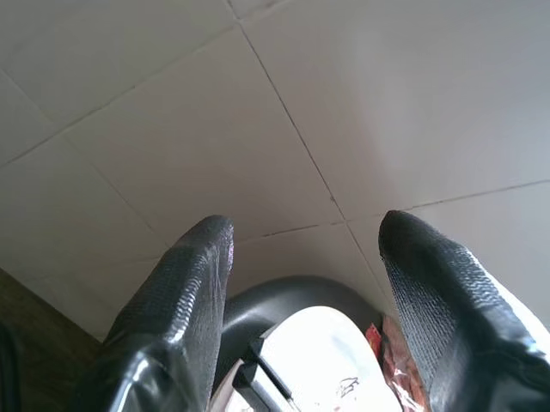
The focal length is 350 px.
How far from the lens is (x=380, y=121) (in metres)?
0.27

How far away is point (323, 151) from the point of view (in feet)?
1.02

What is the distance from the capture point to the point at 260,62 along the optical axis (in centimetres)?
27.0

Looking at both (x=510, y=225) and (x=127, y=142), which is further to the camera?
(x=127, y=142)

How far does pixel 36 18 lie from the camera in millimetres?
302

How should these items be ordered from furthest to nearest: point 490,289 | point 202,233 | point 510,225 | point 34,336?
point 34,336 > point 510,225 > point 202,233 > point 490,289

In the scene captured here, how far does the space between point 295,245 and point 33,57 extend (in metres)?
0.33

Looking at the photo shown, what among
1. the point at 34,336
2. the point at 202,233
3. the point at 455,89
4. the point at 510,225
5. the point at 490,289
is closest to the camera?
the point at 490,289

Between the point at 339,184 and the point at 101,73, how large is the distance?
0.24 meters

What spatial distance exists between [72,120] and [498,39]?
390 mm

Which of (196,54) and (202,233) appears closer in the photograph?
(202,233)

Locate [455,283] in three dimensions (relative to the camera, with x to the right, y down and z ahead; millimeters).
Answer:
(33, 16, 64)

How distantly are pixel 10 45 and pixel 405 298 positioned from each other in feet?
1.35

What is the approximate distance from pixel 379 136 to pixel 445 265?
230mm

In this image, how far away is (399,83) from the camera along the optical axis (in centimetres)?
24.9

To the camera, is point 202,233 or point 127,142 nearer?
point 202,233

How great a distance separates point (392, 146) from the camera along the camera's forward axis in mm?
285

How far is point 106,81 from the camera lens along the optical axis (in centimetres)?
32.5

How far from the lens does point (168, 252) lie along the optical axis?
0.244 ft

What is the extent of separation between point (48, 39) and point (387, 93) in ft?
0.98

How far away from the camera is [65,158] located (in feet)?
1.38

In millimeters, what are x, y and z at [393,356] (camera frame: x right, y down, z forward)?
(123, 167, 367)

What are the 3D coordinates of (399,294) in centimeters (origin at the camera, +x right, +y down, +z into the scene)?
(3.1, 2.4, 8.7)
